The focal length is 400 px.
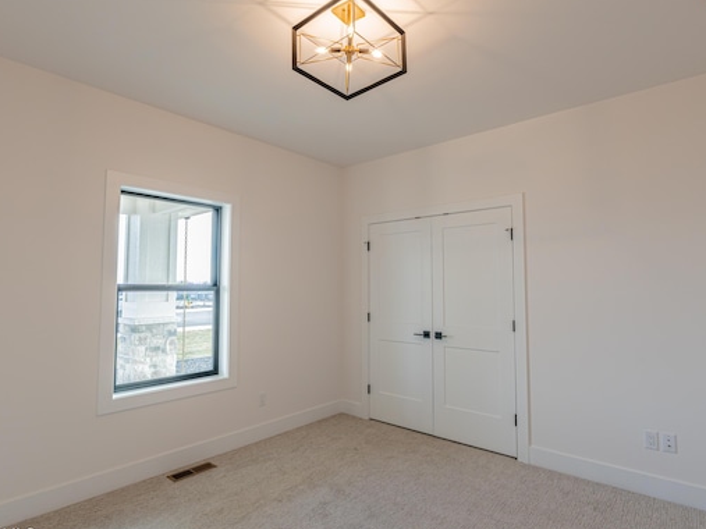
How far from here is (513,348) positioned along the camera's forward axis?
3310 millimetres

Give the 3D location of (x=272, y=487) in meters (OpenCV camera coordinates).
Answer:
(-0.56, 1.54, 2.80)

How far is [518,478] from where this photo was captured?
2918mm

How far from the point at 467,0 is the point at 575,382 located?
2647mm

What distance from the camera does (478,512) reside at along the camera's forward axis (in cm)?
247

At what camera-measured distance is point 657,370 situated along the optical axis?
2683mm

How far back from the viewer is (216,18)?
211cm

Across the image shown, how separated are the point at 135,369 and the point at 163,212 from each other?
1.25 metres

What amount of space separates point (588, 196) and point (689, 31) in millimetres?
1138

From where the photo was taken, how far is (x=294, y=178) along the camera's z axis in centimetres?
416

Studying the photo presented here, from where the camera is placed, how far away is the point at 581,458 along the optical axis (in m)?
2.93

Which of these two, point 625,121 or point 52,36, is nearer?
point 52,36

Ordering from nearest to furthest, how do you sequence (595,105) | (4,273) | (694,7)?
(694,7), (4,273), (595,105)

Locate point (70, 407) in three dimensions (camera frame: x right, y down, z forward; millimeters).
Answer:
(-1824, 922, 2641)

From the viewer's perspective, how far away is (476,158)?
142 inches

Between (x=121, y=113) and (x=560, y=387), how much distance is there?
3.84 m

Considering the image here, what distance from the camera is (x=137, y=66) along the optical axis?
2555 millimetres

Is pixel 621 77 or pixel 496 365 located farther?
pixel 496 365

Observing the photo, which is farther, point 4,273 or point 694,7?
point 4,273

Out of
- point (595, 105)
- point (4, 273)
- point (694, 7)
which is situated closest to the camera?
point (694, 7)

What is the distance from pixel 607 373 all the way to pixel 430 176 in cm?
222

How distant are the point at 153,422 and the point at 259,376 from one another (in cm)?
95

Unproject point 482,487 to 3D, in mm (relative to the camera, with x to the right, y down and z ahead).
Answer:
(897, 1546, 2782)
